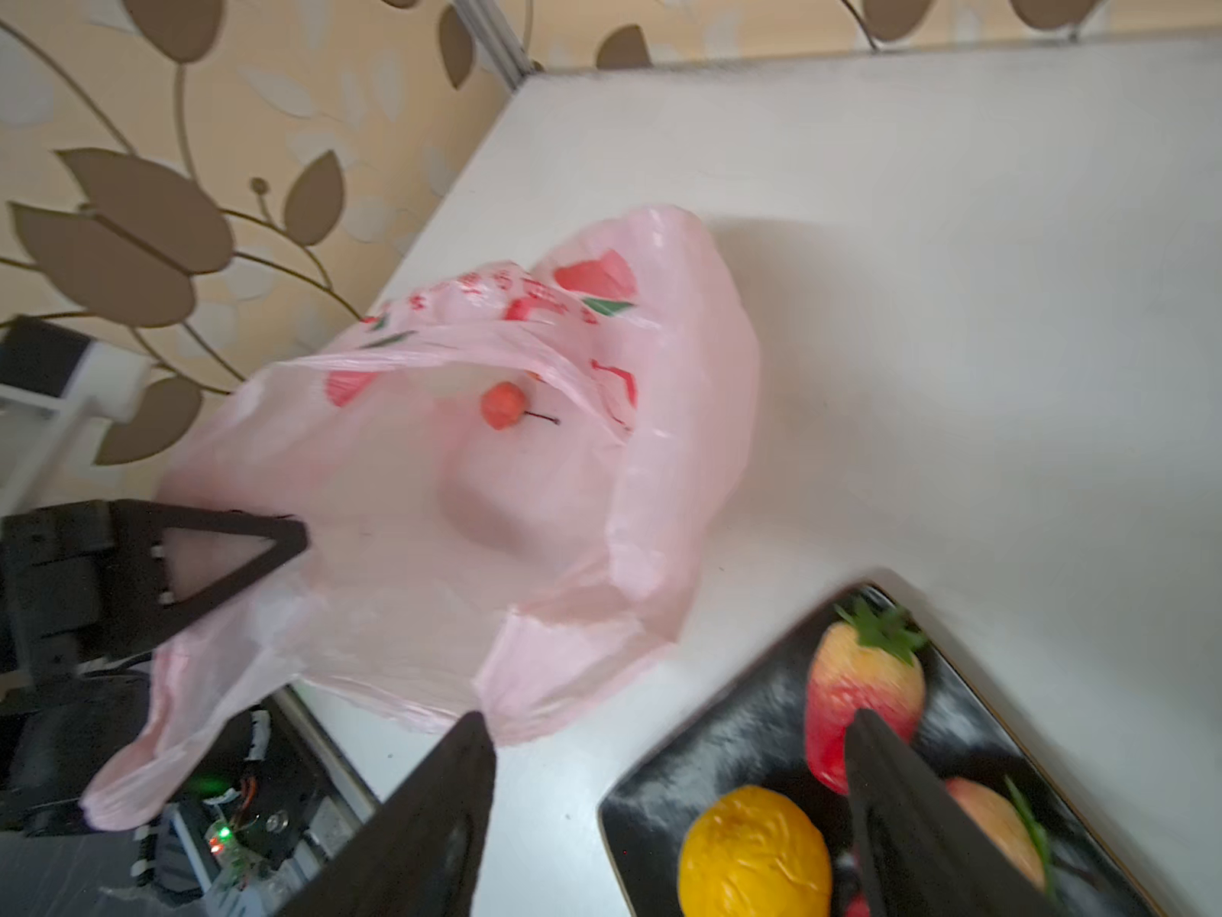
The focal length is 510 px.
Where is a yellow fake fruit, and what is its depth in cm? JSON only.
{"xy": [756, 861], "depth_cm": 21.5}
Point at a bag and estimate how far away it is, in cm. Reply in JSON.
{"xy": [532, 628], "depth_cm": 19.4}
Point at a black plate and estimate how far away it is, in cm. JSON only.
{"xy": [741, 743], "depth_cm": 28.0}
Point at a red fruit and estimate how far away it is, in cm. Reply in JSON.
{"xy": [863, 670], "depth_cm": 23.7}
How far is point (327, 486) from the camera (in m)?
0.318
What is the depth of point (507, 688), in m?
0.199
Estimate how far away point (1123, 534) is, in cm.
26.6
